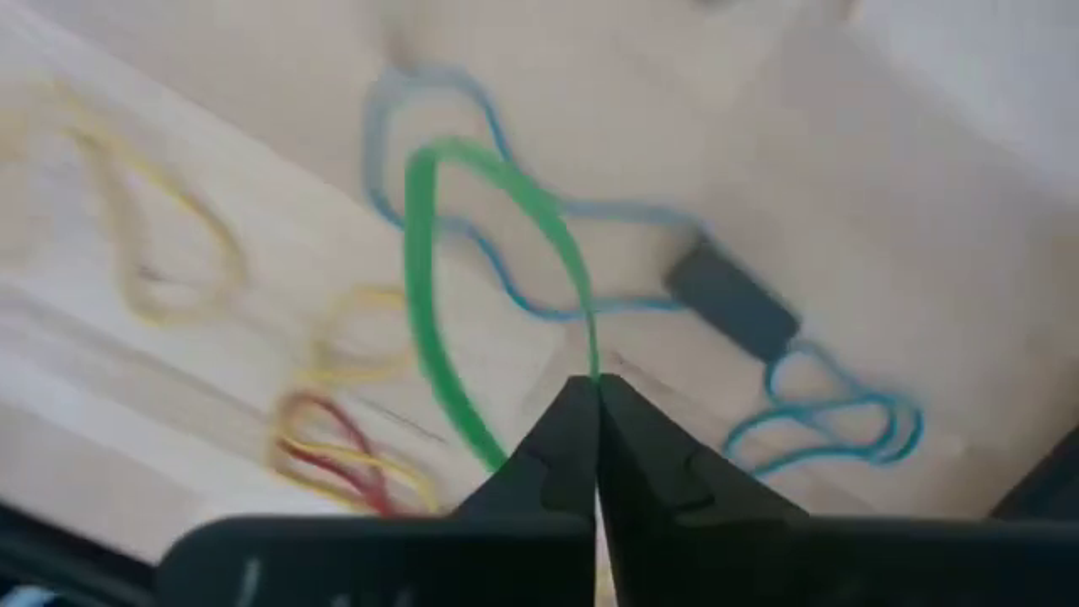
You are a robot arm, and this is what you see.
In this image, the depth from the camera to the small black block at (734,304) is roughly 212 mm.
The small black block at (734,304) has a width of 24 mm.
